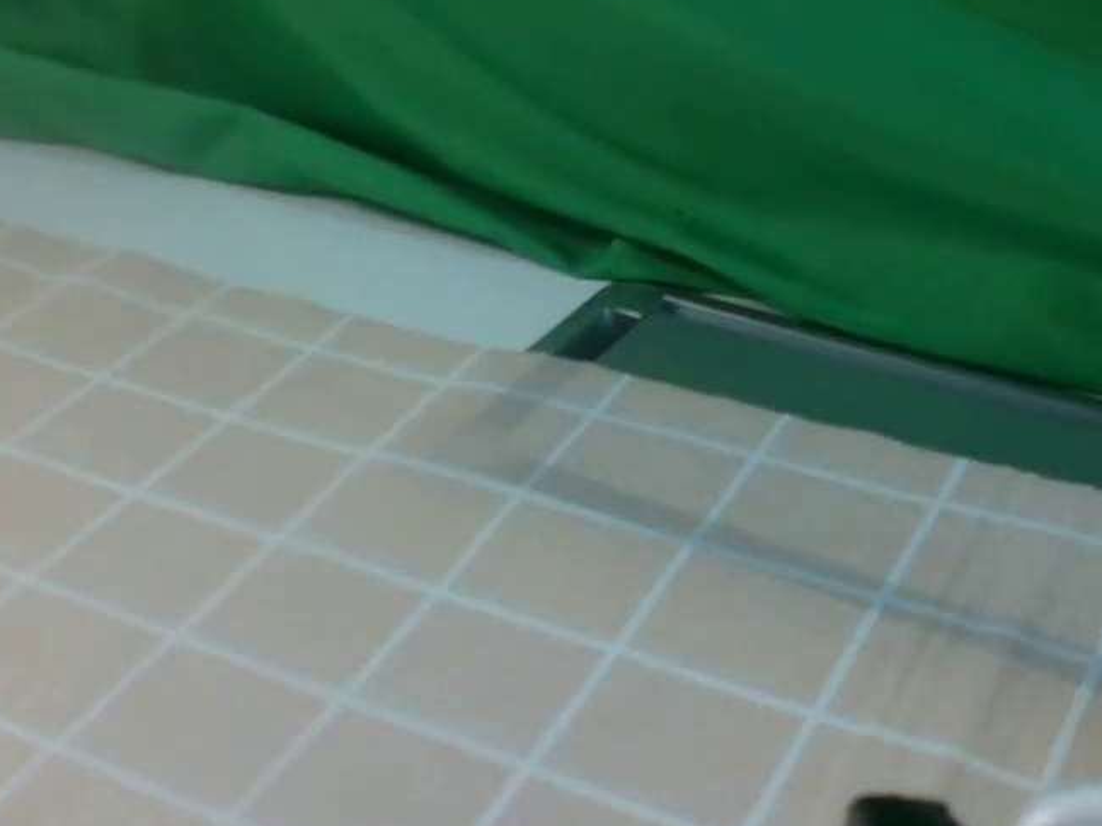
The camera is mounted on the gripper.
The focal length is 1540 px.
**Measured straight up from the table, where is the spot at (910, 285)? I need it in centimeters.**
1.7

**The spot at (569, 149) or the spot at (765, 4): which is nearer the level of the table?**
spot at (569, 149)

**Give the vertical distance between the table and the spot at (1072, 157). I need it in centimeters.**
6.2

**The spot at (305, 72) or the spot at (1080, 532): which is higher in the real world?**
spot at (305, 72)

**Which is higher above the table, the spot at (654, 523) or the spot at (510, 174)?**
spot at (510, 174)

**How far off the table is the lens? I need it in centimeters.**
24.0

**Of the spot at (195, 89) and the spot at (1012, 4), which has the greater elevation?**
spot at (1012, 4)

